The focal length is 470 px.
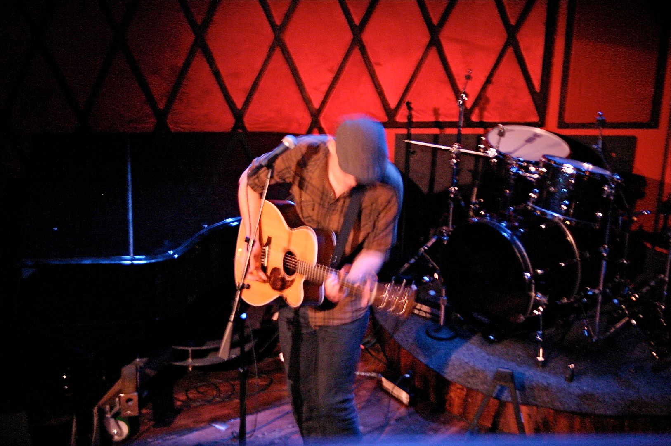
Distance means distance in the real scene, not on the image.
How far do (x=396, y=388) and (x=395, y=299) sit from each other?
5.04 feet

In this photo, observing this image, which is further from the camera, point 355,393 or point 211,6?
point 211,6

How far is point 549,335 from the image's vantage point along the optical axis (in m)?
3.77

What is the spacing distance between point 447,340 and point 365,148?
91.6 inches

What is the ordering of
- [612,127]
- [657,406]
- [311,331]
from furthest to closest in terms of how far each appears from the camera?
[612,127] > [657,406] > [311,331]

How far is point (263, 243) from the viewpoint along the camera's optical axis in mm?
2492

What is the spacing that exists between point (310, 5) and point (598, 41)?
271 centimetres

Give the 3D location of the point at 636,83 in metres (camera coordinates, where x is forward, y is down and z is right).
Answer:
(4.34, -1.29, 2.78)

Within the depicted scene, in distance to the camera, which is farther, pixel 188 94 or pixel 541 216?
pixel 188 94

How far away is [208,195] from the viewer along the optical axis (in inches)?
166

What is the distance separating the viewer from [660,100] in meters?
4.28

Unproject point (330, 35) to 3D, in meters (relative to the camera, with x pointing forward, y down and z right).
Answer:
(4.55, -1.82, -0.05)

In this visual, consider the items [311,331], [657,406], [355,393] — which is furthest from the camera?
[355,393]

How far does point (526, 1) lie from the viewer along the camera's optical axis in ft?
14.4

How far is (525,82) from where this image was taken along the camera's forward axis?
180 inches

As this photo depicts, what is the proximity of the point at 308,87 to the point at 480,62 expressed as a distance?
170 cm

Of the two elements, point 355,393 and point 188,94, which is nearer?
point 355,393

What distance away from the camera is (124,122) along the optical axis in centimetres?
467

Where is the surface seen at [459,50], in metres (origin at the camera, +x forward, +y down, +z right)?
(4.55, -1.67, 1.21)

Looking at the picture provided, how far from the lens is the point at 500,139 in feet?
13.1

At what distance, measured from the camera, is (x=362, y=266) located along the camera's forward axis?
6.82ft

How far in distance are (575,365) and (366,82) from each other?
3.08 meters

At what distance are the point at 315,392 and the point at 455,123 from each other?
133 inches
